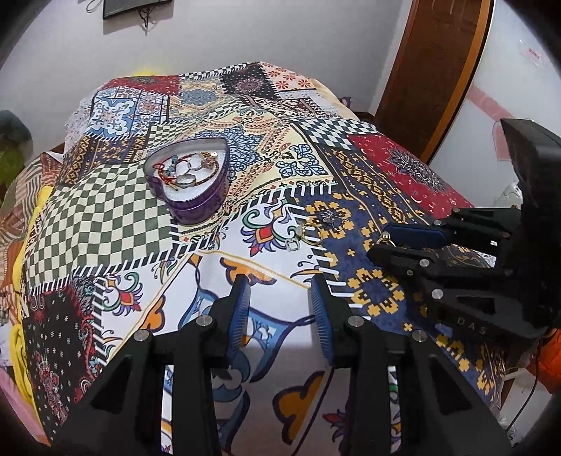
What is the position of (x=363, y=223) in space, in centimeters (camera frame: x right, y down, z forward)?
(6.9, -0.2, 17.2)

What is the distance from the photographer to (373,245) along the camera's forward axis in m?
0.158

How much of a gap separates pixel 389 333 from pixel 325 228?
0.104 meters

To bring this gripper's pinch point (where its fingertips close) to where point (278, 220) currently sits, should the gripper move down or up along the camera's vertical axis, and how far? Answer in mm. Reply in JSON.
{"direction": "up", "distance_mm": 39}

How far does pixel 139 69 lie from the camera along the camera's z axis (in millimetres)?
779

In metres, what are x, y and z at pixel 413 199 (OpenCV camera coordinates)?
(0.157, -0.031, 0.220)

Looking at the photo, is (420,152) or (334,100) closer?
(334,100)

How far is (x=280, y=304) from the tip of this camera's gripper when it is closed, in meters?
0.015

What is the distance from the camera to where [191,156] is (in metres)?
0.219

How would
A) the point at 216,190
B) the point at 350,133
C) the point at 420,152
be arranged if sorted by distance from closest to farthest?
the point at 216,190, the point at 350,133, the point at 420,152

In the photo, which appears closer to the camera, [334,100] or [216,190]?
[216,190]

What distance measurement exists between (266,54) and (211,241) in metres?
1.468

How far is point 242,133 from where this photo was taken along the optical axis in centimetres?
27.8

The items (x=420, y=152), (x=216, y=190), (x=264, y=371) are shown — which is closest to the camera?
(x=264, y=371)

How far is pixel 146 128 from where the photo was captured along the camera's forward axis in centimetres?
35.3

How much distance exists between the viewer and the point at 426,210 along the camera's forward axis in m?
0.204

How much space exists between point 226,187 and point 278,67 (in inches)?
25.44

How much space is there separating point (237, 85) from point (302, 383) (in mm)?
719

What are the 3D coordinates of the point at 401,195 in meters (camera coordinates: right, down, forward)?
(0.140, -0.036, 0.221)

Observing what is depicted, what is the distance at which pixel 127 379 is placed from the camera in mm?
45

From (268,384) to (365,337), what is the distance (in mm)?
56

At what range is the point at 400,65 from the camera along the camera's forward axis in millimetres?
1328

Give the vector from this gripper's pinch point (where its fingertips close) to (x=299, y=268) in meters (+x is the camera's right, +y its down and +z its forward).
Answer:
(0.012, -0.007, 0.011)

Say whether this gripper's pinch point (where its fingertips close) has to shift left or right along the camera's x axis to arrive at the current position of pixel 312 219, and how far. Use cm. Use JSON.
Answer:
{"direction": "right", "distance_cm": 2.6}

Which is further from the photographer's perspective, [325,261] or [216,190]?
[216,190]

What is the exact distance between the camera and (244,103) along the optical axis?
364 millimetres

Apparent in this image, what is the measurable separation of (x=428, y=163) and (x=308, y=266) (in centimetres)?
130.3
